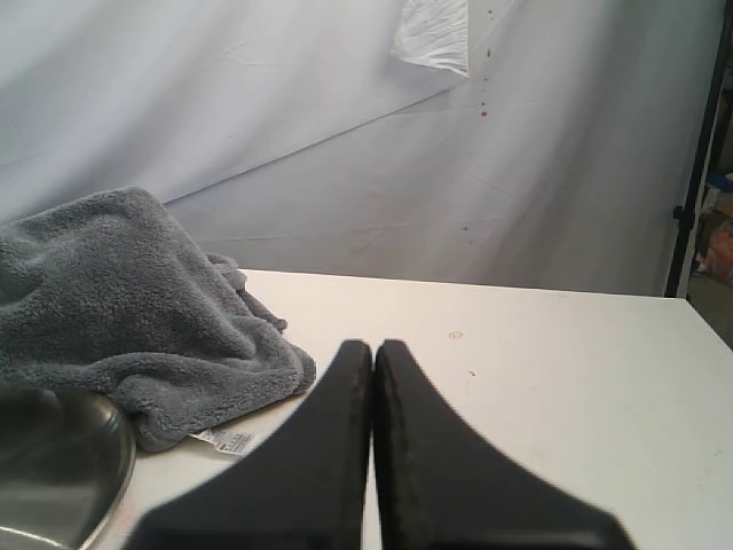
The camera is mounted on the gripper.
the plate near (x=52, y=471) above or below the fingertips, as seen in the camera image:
below
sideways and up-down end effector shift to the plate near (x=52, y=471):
212 mm to the left and 201 mm down
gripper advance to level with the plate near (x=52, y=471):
212 mm
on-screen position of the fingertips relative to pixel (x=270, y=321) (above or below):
below
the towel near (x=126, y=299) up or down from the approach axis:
down
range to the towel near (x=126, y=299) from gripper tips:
396 mm
